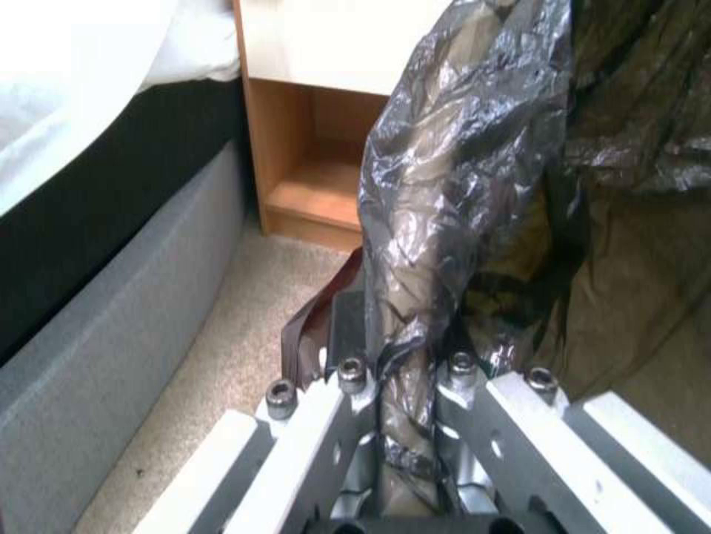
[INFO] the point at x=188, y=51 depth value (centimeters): 53.3
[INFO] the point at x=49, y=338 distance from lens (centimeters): 36.6
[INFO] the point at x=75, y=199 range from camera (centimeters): 37.3
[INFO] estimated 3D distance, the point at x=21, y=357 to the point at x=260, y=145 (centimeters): 49.2
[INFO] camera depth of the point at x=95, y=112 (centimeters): 32.6
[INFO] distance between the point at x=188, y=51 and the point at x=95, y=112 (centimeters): 24.7
